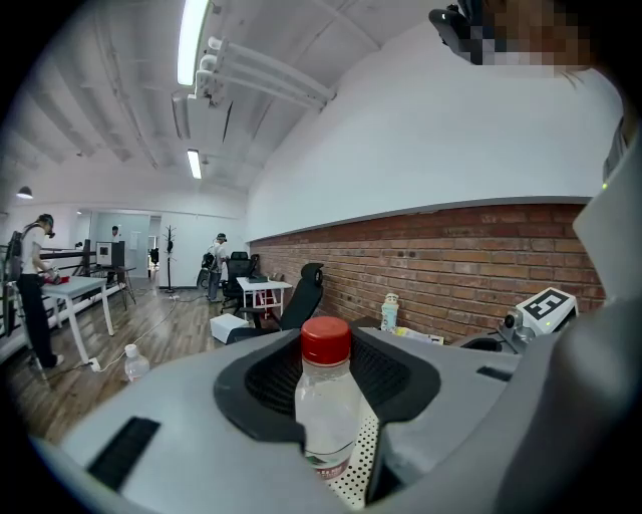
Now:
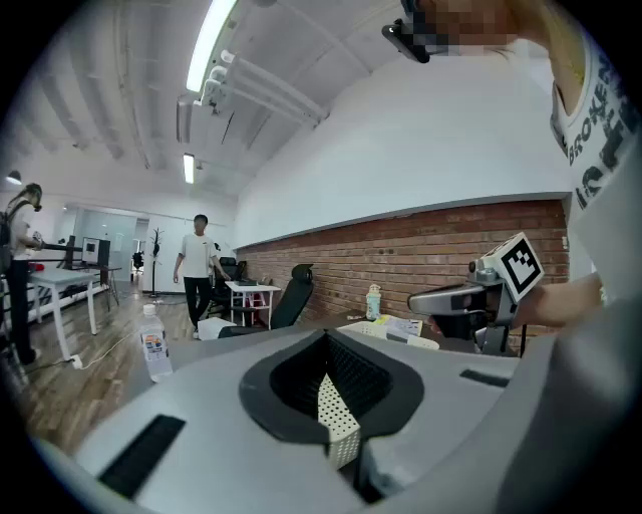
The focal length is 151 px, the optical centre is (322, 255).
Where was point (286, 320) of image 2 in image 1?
[296, 322]
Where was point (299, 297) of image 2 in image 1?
[309, 299]
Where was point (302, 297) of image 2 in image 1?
[313, 299]
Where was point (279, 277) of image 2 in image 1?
[290, 273]
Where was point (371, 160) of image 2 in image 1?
[388, 143]
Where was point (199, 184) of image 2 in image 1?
[207, 178]
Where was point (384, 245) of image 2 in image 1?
[404, 246]
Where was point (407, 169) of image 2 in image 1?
[433, 154]
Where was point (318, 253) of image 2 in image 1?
[329, 251]
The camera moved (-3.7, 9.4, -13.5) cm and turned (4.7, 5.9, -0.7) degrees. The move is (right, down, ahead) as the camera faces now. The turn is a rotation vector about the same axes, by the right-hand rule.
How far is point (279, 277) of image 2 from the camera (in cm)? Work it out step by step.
Same point in image 1: (290, 273)
Lens distortion: small
With the camera's turn undone = (290, 273) rotated by (-4.7, -5.9, 0.7) degrees = (272, 286)
Disparity in y = 286 - 277 = 9 px, too small to triangulate
Estimated depth: about 205.5 cm
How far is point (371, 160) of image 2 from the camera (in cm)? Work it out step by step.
Same point in image 1: (388, 143)
Lens distortion: too large to triangulate
Estimated depth: about 97.9 cm
